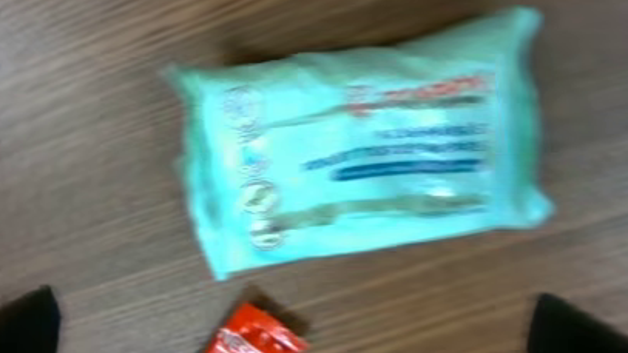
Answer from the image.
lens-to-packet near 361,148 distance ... 0.159m
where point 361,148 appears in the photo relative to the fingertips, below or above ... above
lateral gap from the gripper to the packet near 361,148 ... 0.021m to the right
